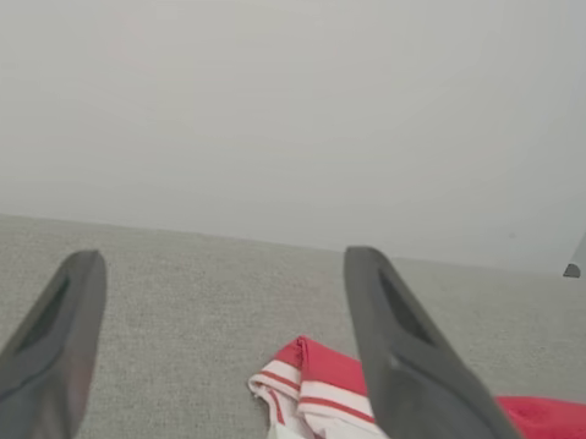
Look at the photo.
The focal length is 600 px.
**Question:** Using depth, how far is the point at (571, 344) from the point at (32, 186)? Round it.
**Answer:** The distance of the point at (571, 344) from the point at (32, 186) is about 50 centimetres.

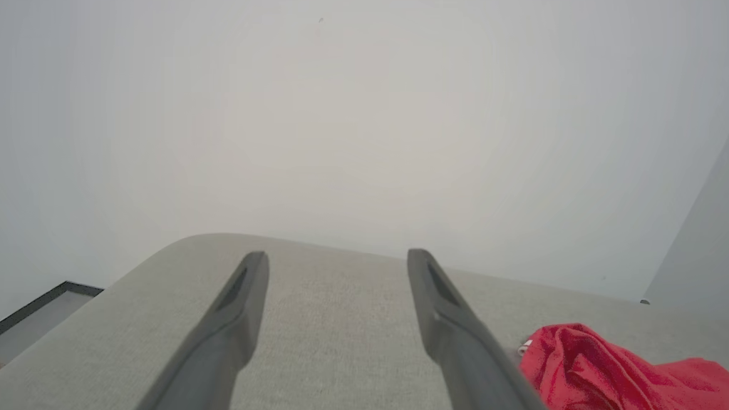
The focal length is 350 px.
**Question:** Using depth, how far is the point at (52, 345) from the point at (480, 21)? Round it.
**Answer:** The distance of the point at (52, 345) from the point at (480, 21) is about 68 centimetres.

